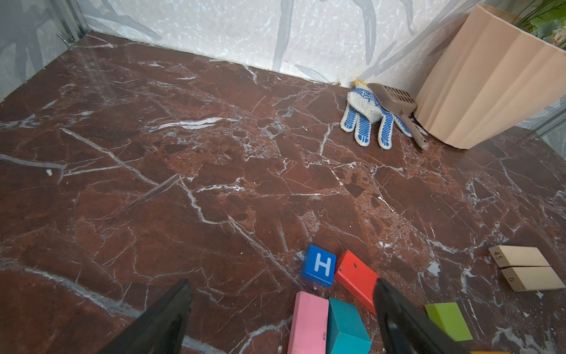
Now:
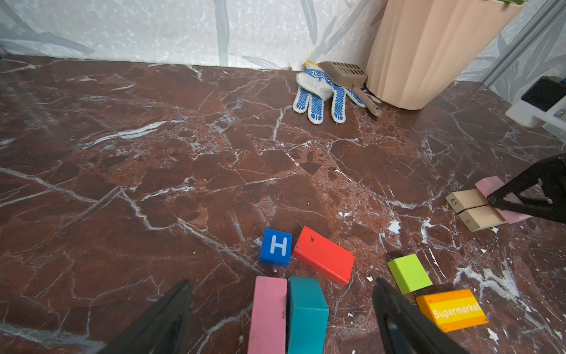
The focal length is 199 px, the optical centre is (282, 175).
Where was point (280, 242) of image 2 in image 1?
[324, 261]
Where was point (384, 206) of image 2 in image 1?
[425, 244]
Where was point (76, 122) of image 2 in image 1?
[144, 105]
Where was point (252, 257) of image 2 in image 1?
[294, 269]
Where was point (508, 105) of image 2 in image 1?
[561, 160]
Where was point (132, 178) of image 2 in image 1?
[190, 169]
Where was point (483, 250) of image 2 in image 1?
[525, 314]
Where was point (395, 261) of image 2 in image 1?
[435, 306]
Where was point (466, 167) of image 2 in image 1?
[512, 220]
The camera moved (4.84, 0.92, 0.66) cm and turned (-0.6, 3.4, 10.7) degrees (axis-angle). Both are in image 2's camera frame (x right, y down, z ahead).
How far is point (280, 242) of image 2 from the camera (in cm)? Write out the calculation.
Match in image 1: (324, 261)
Lens distortion: small, but non-square pixels can throw off triangulation
Depth by eye ≈ 20.6 cm
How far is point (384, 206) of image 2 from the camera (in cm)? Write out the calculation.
Match in image 1: (425, 244)
Lens distortion: small
With the camera's turn undone = (425, 244) rotated by (0.6, -3.4, -10.7) degrees = (417, 213)
Parallax in x = 417 − 384 = 33 px
Pixels from centre = 417 − 282 = 135 px
Depth = (focal length × move right − pixels from centre × move ahead) / parallax = (199 × 4.84 − 135 × 0.66) / 33 = (963.16 − 89.1) / 33 = 874.06 / 33 = 26.5 cm
